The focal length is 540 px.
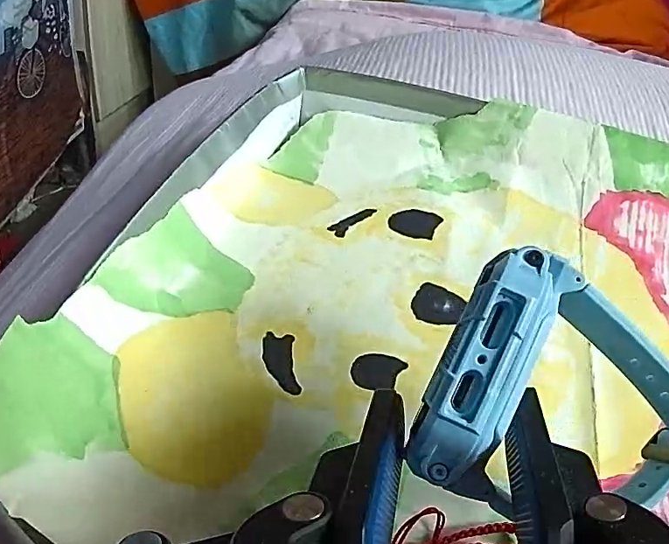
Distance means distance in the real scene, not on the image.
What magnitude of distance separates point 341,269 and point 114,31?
117.9 centimetres

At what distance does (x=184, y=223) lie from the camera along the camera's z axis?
199 mm

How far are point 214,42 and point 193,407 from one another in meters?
1.100

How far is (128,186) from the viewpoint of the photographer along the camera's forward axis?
284 millimetres

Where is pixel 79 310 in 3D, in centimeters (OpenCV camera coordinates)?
(-7.8, 1.1, 14.9)

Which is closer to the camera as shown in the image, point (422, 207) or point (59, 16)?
point (422, 207)

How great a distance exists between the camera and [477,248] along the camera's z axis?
0.729 ft

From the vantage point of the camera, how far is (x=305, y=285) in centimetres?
20.3

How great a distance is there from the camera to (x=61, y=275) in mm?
205

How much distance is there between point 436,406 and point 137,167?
27.2 centimetres

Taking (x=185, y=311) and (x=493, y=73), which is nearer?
(x=185, y=311)

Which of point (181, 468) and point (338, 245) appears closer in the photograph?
point (181, 468)

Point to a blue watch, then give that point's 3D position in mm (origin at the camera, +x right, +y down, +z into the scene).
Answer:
(491, 352), at (30, 16, 100)

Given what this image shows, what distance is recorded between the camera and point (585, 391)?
0.568 ft

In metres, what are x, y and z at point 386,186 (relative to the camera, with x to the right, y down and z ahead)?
(0.024, -0.040, 0.248)

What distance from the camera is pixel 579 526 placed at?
2.69 inches

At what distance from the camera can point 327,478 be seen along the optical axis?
88 mm

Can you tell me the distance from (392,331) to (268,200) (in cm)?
8.4
